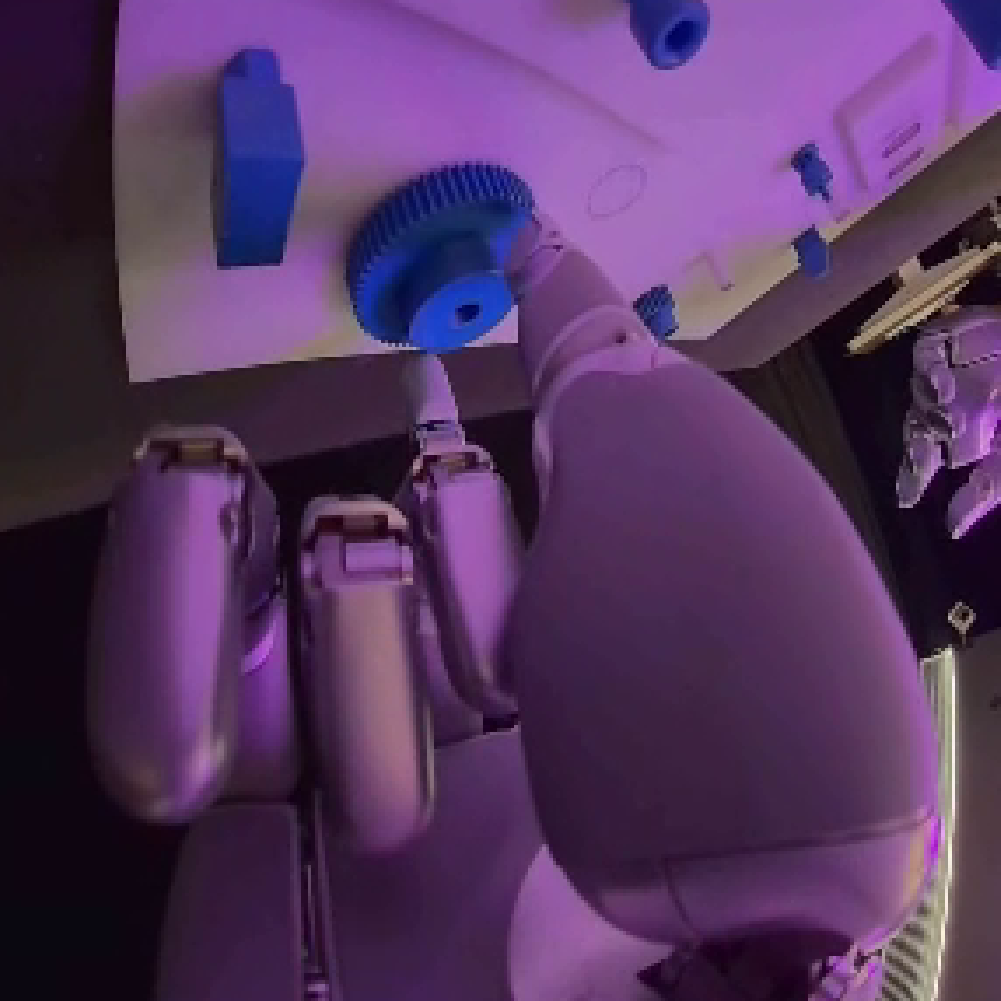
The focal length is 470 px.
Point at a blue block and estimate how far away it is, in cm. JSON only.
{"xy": [257, 155], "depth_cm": 5.7}
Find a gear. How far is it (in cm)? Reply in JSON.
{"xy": [442, 260], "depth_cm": 11.8}
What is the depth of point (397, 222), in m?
0.108
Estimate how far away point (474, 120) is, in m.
0.102
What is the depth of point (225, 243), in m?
0.064
